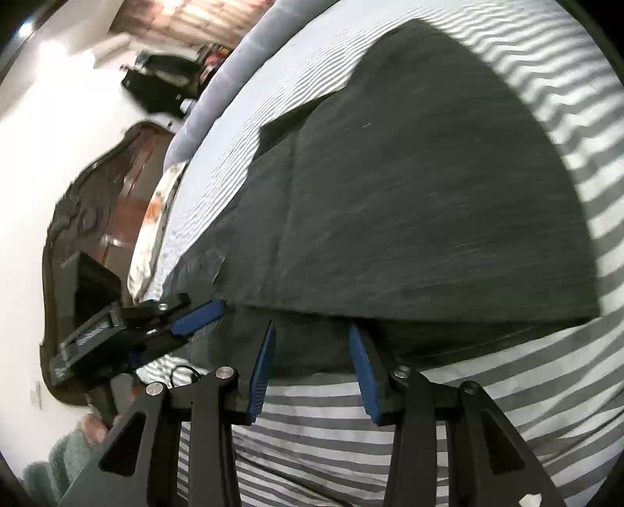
Of point (x=398, y=254) and point (x=395, y=375), the more distant from the viewpoint is point (x=398, y=254).
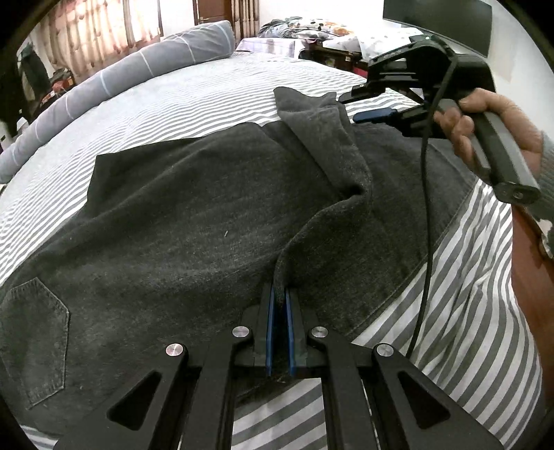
Of point (x=418, y=190) and point (x=133, y=245), the more distant from the viewpoint is point (x=418, y=190).
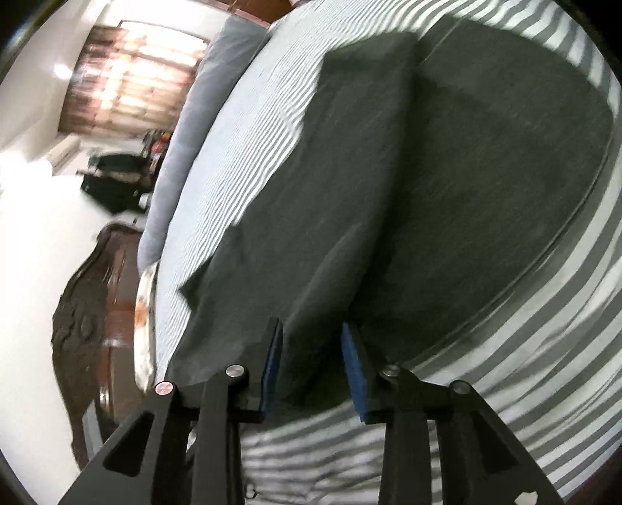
Of point (x=179, y=105) and point (x=227, y=272), the more distant from the viewpoint is point (x=179, y=105).
